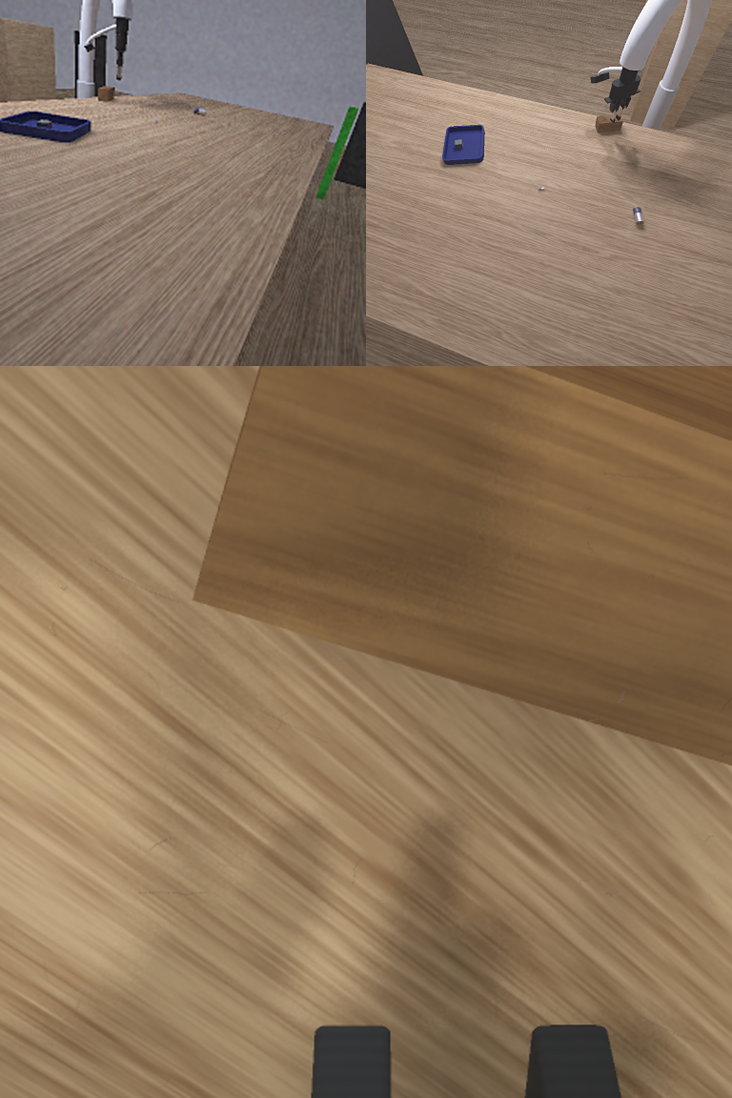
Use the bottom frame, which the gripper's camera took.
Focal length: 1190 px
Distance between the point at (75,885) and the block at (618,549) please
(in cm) Looks like 14.1 centimeters.
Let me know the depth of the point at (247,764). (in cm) Somewhere near 22.5 centimeters.
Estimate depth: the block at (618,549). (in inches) It's roughly 5.8 inches from the lens.
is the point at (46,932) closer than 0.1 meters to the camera No
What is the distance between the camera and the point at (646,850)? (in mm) Depth: 236 millimeters.
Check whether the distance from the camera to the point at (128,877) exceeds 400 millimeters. No
